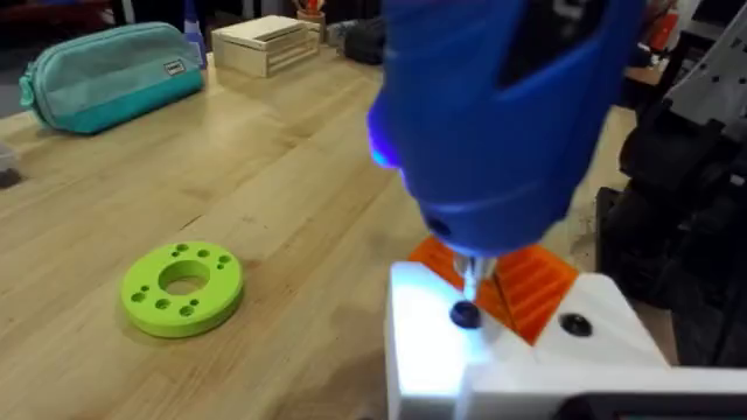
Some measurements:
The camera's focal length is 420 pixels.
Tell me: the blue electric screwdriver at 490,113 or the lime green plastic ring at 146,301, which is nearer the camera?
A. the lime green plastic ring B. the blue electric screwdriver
B.
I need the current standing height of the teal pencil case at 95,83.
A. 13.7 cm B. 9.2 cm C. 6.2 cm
B.
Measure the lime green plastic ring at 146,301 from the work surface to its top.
2.1 cm.
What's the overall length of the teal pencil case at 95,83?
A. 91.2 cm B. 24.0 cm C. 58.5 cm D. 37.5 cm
B.
